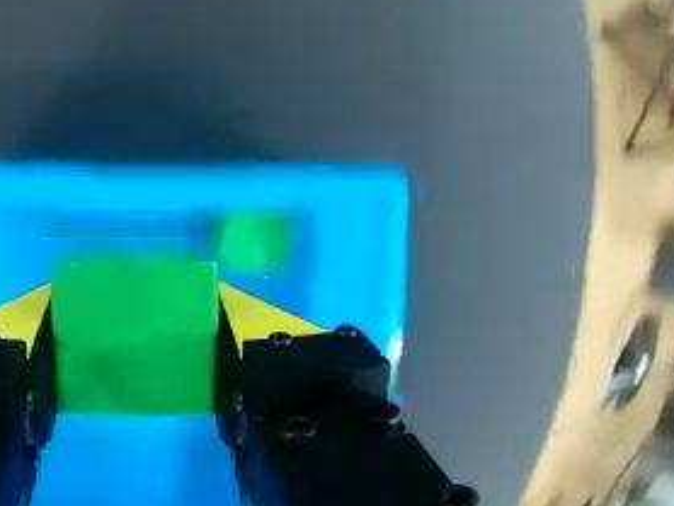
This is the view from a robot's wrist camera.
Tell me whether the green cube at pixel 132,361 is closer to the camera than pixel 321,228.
yes
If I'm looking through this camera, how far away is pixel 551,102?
It's about 30.8 cm away.
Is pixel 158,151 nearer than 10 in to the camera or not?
yes
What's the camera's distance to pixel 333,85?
Estimated at 24.5 cm.
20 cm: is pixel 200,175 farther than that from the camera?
no
